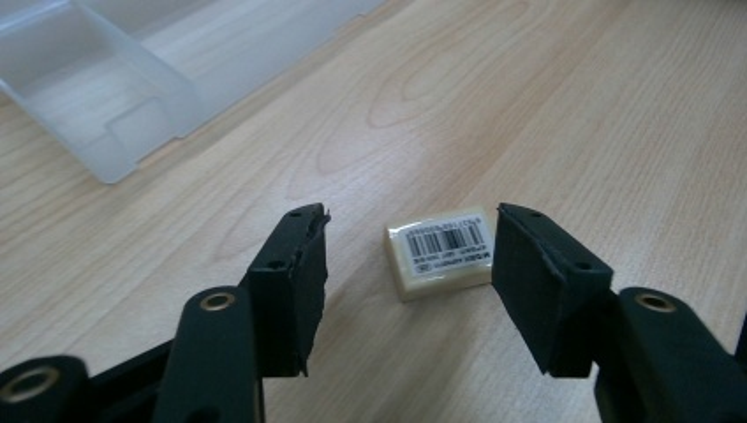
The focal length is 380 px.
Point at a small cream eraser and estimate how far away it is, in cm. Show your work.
Location: (439, 244)
Edges: (434, 216), (450, 288)
Size in pixels = √((450 - 434)² + (288 - 216)²) = 74 px
True size ≈ 2.3 cm
Depth = focal length × true size / size in pixels = 380 × 2.3 / 74 = 11.8 cm
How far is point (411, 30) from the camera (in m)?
0.186
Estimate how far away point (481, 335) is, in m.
0.112
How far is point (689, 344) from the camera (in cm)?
5.3
